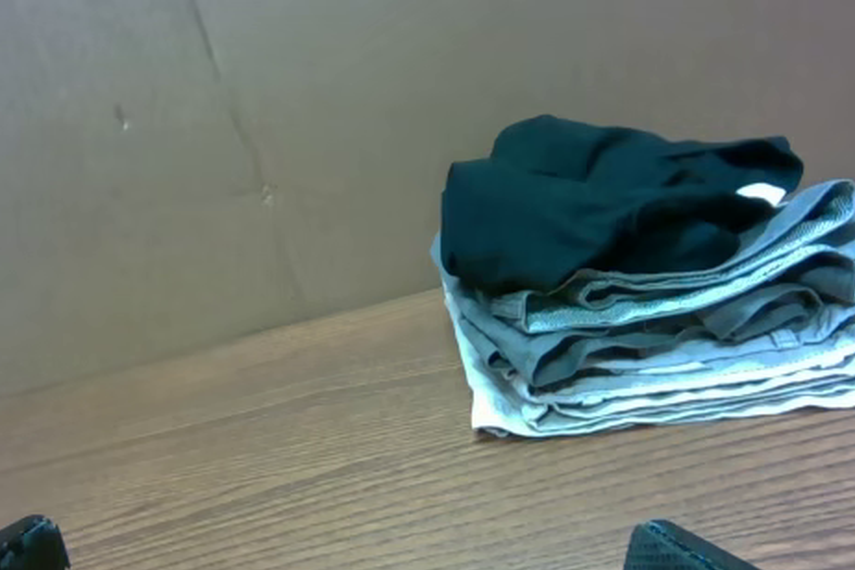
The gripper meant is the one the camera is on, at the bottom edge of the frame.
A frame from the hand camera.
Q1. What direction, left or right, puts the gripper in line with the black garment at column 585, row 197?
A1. right

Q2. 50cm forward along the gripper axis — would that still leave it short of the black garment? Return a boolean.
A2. false

